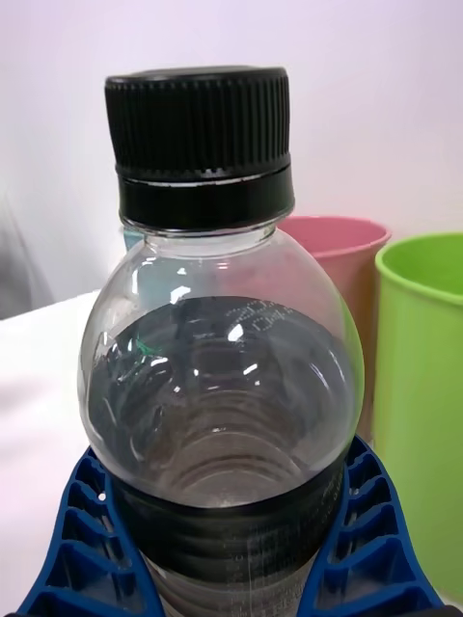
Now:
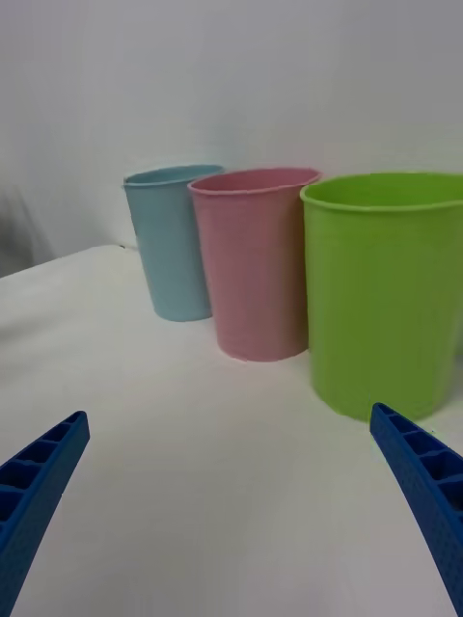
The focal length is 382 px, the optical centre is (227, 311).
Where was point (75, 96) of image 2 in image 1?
[78, 129]
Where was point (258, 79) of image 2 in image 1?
[296, 109]
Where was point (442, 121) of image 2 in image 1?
out of view
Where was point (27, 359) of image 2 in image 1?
out of view
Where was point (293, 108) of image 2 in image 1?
[342, 144]
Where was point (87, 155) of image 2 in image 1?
[88, 192]
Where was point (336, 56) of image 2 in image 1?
[407, 79]
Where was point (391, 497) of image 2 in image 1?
out of view
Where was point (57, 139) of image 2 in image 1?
[57, 173]
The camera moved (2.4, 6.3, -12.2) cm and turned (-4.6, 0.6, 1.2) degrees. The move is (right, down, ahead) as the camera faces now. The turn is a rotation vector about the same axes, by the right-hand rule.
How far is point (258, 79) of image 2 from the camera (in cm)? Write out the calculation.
Match in image 1: (296, 109)
Lens distortion: small
With the camera's turn undone = (296, 109) rotated by (4.6, -0.6, -1.2) degrees = (290, 67)
Disparity in x = 290 - 258 = 32 px
Pixels from centre = 290 - 227 = 63 px
Depth = (focal length × move right - pixels from centre × move ahead) / disparity = (382 × 2.4 - 63 × (-12.2)) / 32 = (916.8 - (-768.6)) / 32 = 1685.4 / 32 = 52.7 cm
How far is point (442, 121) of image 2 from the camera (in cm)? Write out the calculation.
Match in image 1: out of view, so can't triangulate
Depth by eye ≈ 38.5 cm
